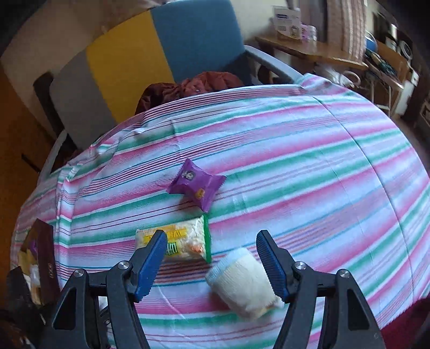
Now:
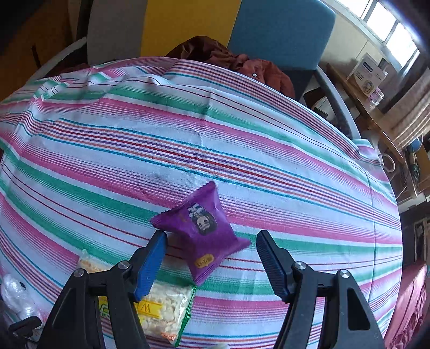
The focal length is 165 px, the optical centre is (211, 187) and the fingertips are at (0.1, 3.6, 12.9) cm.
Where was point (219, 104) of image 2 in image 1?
[179, 123]
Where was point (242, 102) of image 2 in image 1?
[192, 114]
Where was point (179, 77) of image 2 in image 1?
[150, 122]
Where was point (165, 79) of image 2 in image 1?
[143, 127]
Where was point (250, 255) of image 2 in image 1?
[232, 185]
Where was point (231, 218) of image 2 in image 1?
[212, 172]
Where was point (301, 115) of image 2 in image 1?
[235, 95]
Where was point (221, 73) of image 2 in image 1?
[172, 105]
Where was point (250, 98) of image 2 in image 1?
[196, 108]
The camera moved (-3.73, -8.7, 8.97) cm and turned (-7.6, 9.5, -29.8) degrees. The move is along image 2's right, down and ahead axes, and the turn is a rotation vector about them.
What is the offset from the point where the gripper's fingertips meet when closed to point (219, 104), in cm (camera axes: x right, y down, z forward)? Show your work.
Same point in image 1: (179, 123)
Lens distortion: small
Corrected for the turn = (179, 123) rotated by (7.6, -9.5, 29.8) degrees = (194, 79)
Disparity in x = 194 - 219 = -25 px
Pixels from centre = 194 - 211 = -17 px
Depth = (focal length * move right - pixels from centre * move ahead) / disparity = (165 * (-3.73) - (-17) * 8.97) / (-25) = (-615.45 - (-152.49)) / (-25) = -462.96 / (-25) = 18.5 cm
Right of the camera: about 1.0 cm
Down from the camera: about -10.3 cm
Offset = (right, down, depth) - fingertips = (1.0, -10.3, 18.5) - (0.1, 3.6, 12.9) = (0.9, -13.9, 5.6) cm
If I closed now, would that point be between the fingertips? no
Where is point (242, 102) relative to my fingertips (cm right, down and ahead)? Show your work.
Same point in image 1: (192, 114)
Lens distortion: noticeable, but triangulation still works here
Corrected for the turn = (192, 114) rotated by (7.6, -9.5, 29.8) degrees = (211, 79)
Disparity in x = 211 - 242 = -31 px
Pixels from centre = 211 - 211 = 0 px
Depth = (focal length * move right - pixels from centre * move ahead) / disparity = (165 * (-3.73) - 0 * 8.97) / (-31) = (-615.45 - 0) / (-31) = -615.45 / (-31) = 19.9 cm
Right of the camera: about 4.2 cm
Down from the camera: about -11.4 cm
Offset = (right, down, depth) - fingertips = (4.2, -11.4, 19.9) - (0.1, 3.6, 12.9) = (4.1, -15.0, 7.0) cm
If I closed now, would that point be between the fingertips? no
